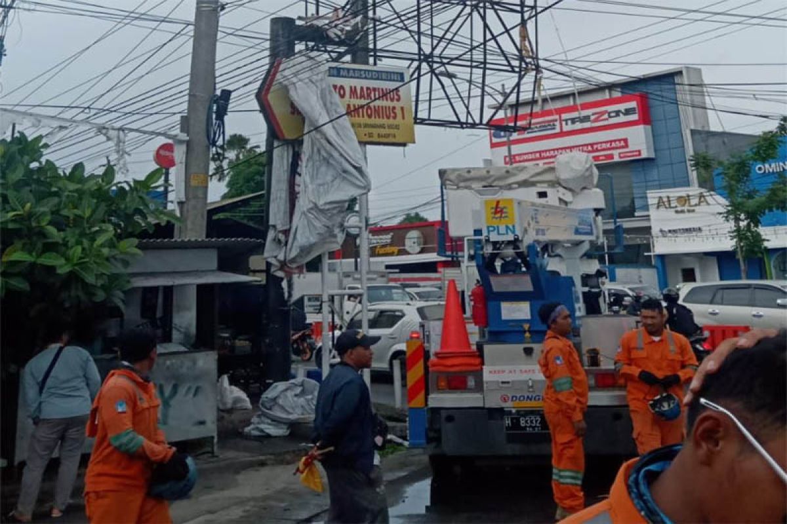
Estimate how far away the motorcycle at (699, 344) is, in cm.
835.9
